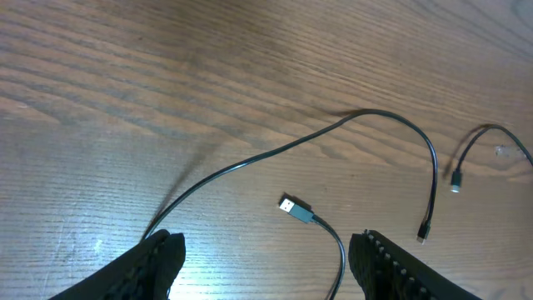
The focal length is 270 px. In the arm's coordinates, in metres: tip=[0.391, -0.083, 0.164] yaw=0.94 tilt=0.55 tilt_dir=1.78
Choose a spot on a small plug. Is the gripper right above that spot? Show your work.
Small plug: pixel (455, 175)
Going straight down, the gripper lands at: (197, 176)
Error right in the image ≈ 0.357 m
Error up in the image ≈ -0.016 m
Image right, in the arm's axes = (cos(yaw), sin(yaw)) = (cos(0.94), sin(0.94)) = (0.590, 0.808)
Image up, in the arm's axes = (-sin(yaw), cos(yaw)) = (-0.808, 0.590)
Move = error right · image right + error up · image up = 0.357 · (0.590, 0.808) + (-0.016) · (-0.808, 0.590) = (0.224, 0.279) m
New position = tip + move = (0.391, -0.083) + (0.224, 0.279) = (0.615, 0.196) m
Distance to move = √(0.224² + 0.279²) = 0.358 m
Lined up (within 0.02 m)? 0.358 ≥ 0.02, so no
